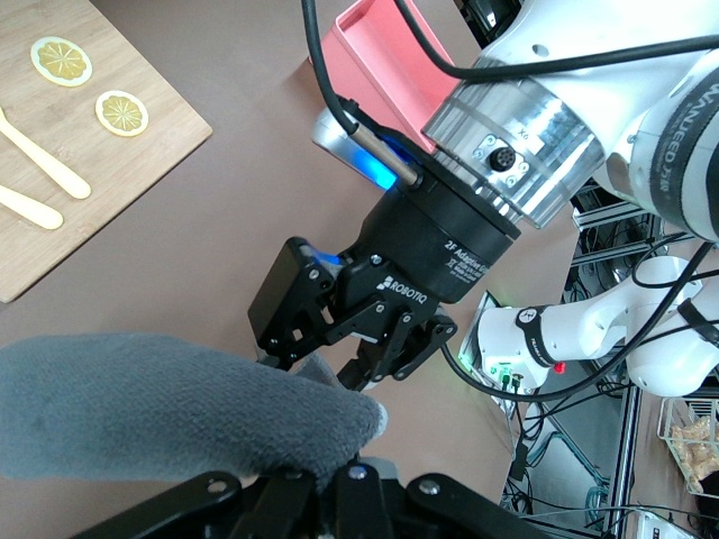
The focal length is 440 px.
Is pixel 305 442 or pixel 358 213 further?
pixel 358 213

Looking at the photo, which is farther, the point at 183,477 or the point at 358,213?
the point at 358,213

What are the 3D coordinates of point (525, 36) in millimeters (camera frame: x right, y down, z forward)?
(96, -141, 255)

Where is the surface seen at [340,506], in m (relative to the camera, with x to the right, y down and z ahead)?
(-0.005, 0.052, 0.097)

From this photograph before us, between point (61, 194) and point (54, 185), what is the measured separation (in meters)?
0.012

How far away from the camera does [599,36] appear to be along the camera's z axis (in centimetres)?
24.1

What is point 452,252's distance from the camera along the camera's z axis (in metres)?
0.283

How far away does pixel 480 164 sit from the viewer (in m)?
0.264

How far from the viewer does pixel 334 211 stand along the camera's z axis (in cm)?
77.2

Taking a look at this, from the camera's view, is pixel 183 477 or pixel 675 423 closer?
pixel 183 477

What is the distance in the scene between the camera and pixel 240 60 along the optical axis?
0.710 m

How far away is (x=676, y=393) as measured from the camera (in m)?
0.719

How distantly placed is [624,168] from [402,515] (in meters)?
0.280

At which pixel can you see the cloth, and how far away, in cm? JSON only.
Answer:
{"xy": [169, 404], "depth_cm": 14.6}

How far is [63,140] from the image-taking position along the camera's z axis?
51.7 centimetres

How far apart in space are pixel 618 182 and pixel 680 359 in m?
0.553

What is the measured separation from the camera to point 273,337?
303 millimetres

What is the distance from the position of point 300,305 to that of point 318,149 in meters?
0.547
